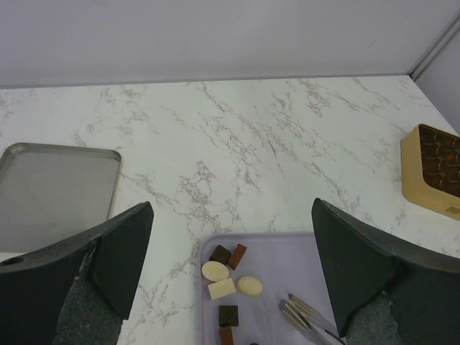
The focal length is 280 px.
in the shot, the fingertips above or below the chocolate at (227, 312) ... above
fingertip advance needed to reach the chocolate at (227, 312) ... 0.7 inches
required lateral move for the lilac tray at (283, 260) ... right
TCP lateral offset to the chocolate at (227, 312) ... left 0.3 inches
